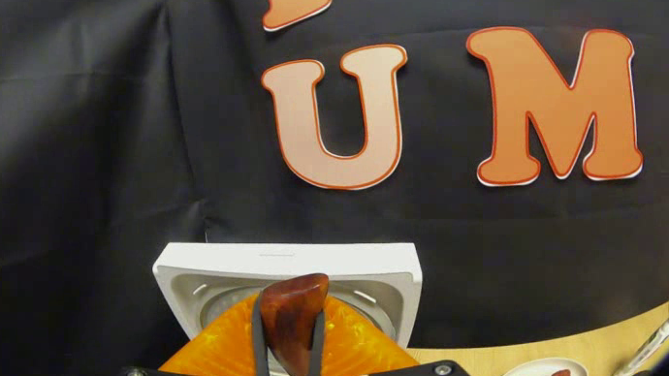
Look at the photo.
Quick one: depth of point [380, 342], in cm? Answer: 10.1 centimetres.
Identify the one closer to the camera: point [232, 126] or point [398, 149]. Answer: Point [398, 149].
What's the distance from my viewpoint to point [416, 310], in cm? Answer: 21.7 centimetres.
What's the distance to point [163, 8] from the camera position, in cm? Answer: 65.4 centimetres.
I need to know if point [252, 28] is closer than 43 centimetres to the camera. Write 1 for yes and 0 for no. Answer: 0
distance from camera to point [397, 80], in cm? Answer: 52.5 centimetres.
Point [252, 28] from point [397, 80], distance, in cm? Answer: 38.4 centimetres.
